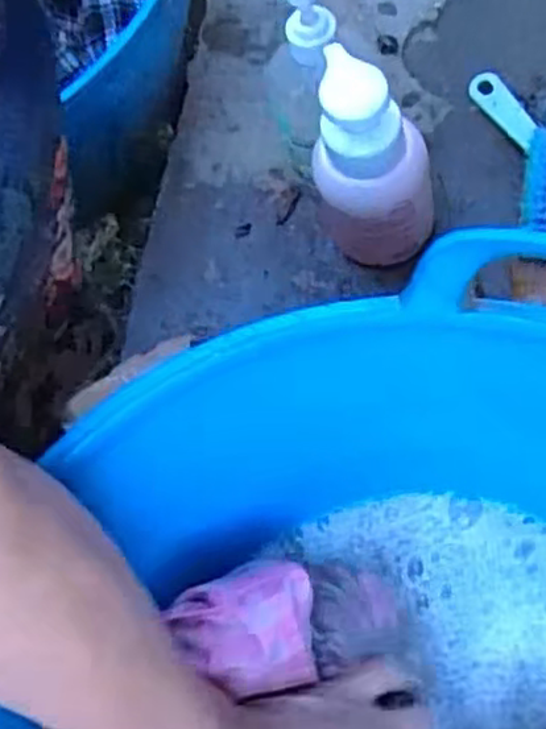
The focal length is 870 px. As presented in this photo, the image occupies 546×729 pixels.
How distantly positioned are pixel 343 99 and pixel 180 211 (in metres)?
0.21

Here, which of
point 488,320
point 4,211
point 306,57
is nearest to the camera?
point 4,211

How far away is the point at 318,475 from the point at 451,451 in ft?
0.23

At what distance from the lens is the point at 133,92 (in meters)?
0.58

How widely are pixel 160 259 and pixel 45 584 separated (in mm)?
347

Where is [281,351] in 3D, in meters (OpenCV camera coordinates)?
(0.004, -0.007, 0.376)

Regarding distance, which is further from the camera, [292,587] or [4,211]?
[292,587]

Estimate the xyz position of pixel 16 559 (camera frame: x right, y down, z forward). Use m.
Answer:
(-0.076, 0.057, 0.286)

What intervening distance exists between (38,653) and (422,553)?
0.21 m

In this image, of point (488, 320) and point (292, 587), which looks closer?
point (488, 320)

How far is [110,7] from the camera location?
26.70 inches

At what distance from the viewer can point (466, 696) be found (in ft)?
1.41

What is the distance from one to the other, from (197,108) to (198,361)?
1.078 ft

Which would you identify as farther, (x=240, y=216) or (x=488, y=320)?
(x=240, y=216)

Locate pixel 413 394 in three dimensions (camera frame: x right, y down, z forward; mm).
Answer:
(65, 13, 403)

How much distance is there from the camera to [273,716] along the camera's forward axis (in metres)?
0.42

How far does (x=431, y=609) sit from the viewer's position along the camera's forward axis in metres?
0.45

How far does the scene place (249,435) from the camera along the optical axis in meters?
0.42

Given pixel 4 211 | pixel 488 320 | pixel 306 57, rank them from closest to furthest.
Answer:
pixel 4 211, pixel 488 320, pixel 306 57

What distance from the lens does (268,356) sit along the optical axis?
377 millimetres

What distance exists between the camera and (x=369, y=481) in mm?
455

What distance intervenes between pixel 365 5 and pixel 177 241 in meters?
0.24

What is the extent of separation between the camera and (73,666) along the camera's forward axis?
1.038ft
